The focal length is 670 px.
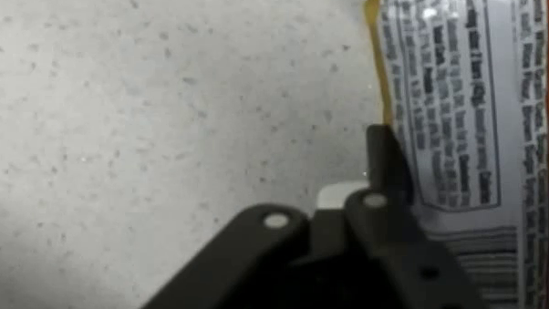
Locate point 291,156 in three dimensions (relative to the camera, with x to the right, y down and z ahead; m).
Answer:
(0.006, 0.000, 0.243)

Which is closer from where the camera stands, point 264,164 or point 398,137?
point 398,137

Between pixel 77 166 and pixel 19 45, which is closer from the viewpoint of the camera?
pixel 19 45

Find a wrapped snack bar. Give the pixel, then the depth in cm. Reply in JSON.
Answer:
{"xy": [462, 47], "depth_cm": 13.4}

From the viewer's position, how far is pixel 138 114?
0.24 m

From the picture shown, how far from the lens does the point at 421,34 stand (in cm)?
13.5

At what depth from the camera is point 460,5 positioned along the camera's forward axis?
0.430 feet

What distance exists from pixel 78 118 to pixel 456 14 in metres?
0.16

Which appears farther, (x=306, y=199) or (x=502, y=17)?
(x=306, y=199)

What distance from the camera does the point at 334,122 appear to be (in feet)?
0.77

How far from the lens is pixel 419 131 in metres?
0.14

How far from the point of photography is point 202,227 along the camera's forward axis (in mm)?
265

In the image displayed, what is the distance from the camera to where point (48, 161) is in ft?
0.86

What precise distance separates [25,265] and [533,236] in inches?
8.40

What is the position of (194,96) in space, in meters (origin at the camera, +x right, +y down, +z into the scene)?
(-0.028, -0.021, 0.238)

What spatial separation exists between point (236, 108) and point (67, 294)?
118mm

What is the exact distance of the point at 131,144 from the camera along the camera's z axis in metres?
0.25

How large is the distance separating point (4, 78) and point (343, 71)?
12.1cm
